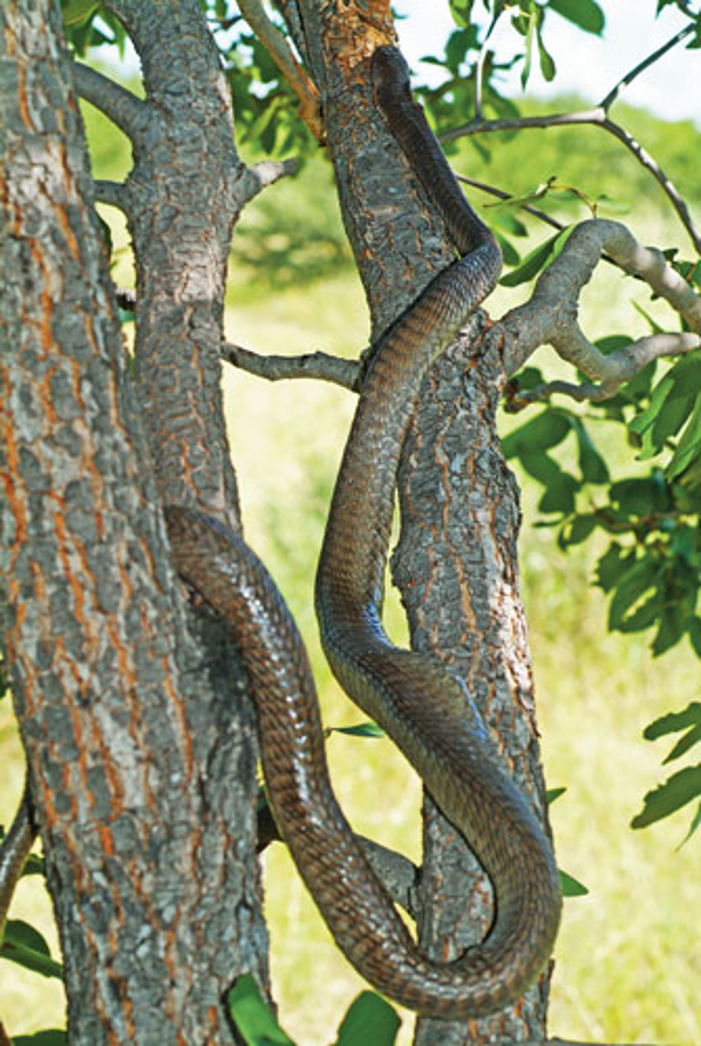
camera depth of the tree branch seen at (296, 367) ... 138.2 centimeters.
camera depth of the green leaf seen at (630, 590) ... 167.1 centimeters.
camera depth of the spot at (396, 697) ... 118.3 centimeters.
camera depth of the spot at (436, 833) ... 117.7 centimeters.
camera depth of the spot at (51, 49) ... 100.9 centimeters.
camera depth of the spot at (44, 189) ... 100.4 centimeters.
